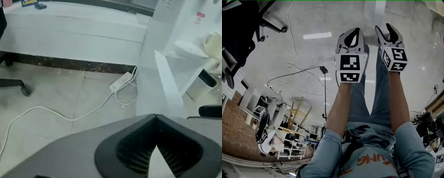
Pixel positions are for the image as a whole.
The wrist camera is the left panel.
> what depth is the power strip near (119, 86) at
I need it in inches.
27.8 inches.
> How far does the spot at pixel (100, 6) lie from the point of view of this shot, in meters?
0.681 meters.
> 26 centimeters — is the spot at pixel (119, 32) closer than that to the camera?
No.
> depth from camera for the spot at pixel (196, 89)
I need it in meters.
0.606 meters.
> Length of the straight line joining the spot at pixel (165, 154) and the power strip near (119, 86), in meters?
0.617 meters.
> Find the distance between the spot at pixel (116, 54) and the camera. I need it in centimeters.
68.1 centimeters.
